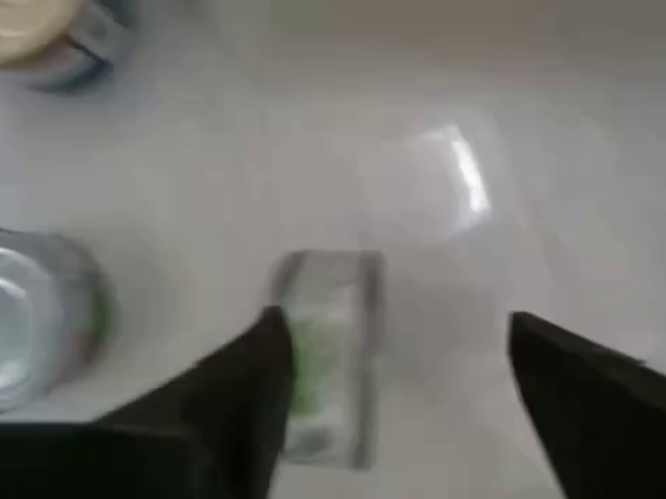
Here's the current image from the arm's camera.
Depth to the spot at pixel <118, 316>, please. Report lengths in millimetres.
It's roughly 238 mm from the lens.

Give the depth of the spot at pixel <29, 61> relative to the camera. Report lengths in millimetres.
The spot at pixel <29, 61> sits about 209 mm away.

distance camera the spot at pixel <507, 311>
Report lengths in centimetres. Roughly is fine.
Looks like 21 cm.

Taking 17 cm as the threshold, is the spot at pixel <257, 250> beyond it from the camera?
yes

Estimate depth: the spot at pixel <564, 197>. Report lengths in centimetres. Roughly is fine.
That's 21 cm.

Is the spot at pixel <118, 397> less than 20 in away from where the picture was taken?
yes

